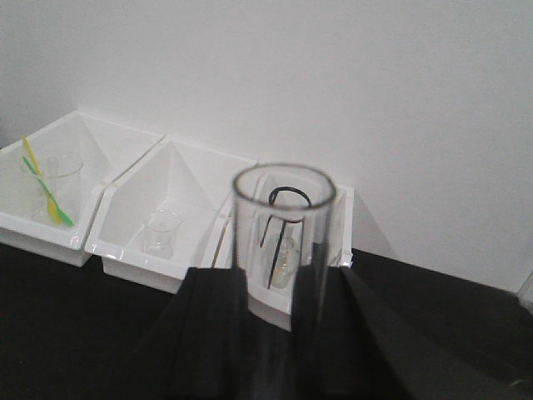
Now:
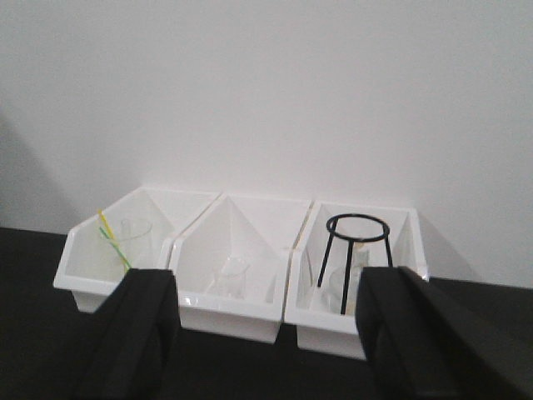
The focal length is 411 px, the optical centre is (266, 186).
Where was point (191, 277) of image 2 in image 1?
[120, 225]
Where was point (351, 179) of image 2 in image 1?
[299, 148]
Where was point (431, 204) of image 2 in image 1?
[369, 185]
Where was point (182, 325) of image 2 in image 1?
[105, 271]
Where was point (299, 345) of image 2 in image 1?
hidden
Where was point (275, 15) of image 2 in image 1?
out of view
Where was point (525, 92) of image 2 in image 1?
[482, 98]
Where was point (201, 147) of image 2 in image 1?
[149, 83]
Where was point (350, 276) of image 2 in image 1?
[280, 247]
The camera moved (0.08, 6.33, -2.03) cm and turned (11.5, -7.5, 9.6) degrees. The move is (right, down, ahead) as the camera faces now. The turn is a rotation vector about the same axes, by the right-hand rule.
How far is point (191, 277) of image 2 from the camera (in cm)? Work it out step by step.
In image 1: (120, 225)
Lens distortion: small
Corrected for the turn = (120, 225) rotated by (-11.5, 7.5, -9.6) degrees = (188, 328)
Disparity in y = 328 − 277 = 51 px
Pixels from centre = 328 − 186 = 142 px
Depth = (focal length × move down − pixels from centre × move ahead) ÷ disparity = (411 × 6.33 − 142 × (-2.03)) ÷ 51 = (2601.63 − (-288.26)) ÷ 51 = 2889.89 ÷ 51 = 56.7 cm
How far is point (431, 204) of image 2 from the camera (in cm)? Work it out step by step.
In image 1: (369, 185)
Lens distortion: small
Corrected for the turn = (369, 185) rotated by (-11.5, 7.5, -9.6) degrees = (436, 247)
Disparity in y = 247 − 204 = 43 px
Pixels from centre = 247 − 186 = 61 px
Depth = (focal length × move down − pixels from centre × move ahead) ÷ disparity = (411 × 6.33 − 61 × (-2.03)) ÷ 43 = (2601.63 − (-123.83)) ÷ 43 = 2725.46 ÷ 43 = 63.4 cm
